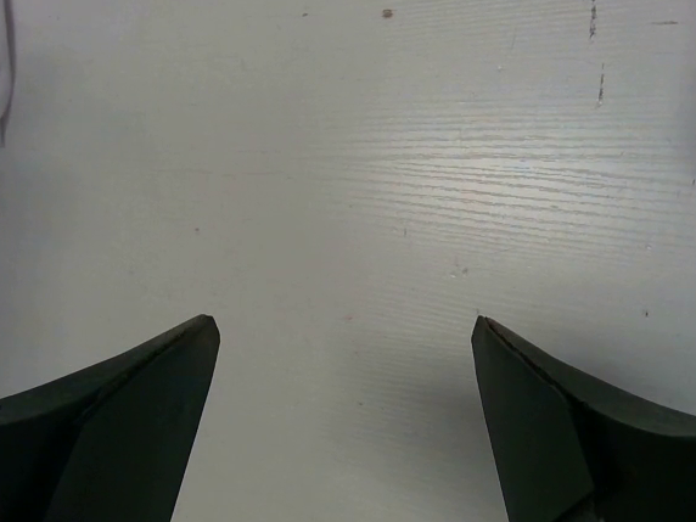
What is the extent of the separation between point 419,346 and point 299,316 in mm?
79

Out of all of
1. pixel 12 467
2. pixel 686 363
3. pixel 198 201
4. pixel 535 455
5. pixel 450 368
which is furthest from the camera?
pixel 198 201

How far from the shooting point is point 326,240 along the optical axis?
0.966 feet

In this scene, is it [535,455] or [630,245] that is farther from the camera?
[630,245]

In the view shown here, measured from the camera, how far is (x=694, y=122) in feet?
0.71

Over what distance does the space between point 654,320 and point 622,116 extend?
0.10 meters

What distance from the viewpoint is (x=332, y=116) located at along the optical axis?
0.960ft

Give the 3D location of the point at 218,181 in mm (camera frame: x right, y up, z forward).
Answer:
(-88, 53, 328)

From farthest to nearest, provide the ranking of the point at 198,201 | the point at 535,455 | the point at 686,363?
the point at 198,201
the point at 686,363
the point at 535,455

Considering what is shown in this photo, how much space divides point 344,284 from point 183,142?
158mm

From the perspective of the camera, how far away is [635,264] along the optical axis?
22.6cm

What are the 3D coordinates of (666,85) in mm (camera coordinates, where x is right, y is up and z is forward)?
(151, 83, 221)

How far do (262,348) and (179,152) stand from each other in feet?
0.49

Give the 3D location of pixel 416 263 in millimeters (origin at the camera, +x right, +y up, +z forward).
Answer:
(39, -2, 271)

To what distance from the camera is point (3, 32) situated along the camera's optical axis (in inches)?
16.60

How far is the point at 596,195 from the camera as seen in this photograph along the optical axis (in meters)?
0.23

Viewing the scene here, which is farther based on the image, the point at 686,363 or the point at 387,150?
the point at 387,150

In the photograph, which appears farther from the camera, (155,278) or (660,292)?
(155,278)

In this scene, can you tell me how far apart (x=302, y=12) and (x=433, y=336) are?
214 millimetres

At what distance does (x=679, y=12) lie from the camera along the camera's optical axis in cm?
21.9

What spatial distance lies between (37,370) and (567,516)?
0.45 meters

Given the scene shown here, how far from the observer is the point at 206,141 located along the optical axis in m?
0.33

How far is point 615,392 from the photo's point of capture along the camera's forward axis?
0.09m
